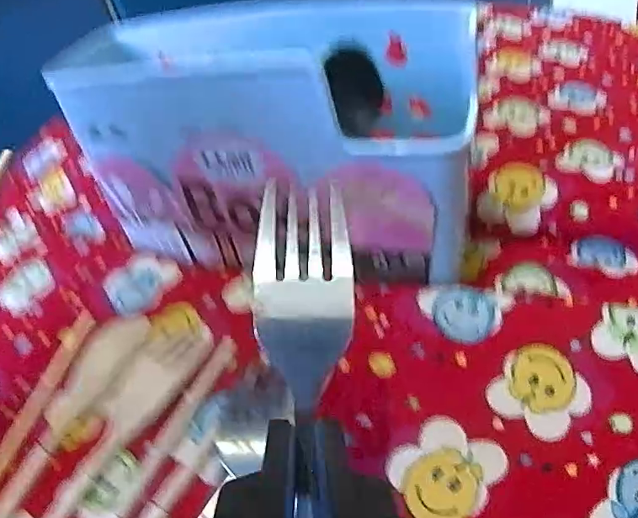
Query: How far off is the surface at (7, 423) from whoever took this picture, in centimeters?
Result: 21.3 cm.
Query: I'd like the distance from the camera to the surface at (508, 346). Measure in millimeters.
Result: 190 mm.
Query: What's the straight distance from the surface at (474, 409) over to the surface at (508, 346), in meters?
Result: 0.030 m.
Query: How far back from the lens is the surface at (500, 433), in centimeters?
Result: 16.7 cm.
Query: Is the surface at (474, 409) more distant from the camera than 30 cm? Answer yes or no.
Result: No.
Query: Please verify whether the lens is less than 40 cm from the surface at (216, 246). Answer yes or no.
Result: Yes.
